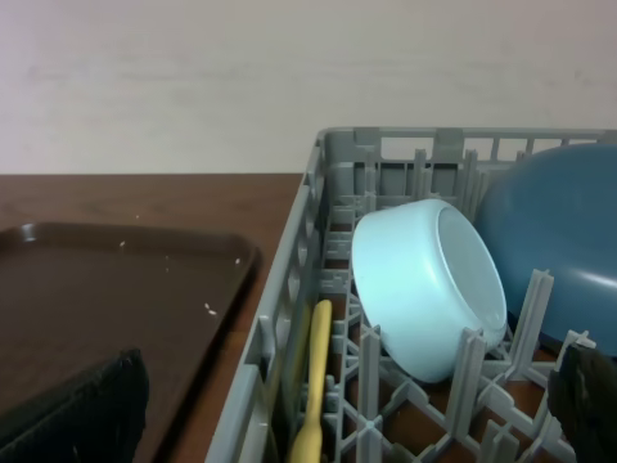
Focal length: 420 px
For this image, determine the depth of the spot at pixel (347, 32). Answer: 0.518 m
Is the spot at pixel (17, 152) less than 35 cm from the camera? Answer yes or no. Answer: no
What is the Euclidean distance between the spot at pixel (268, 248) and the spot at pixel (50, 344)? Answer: 0.205 m
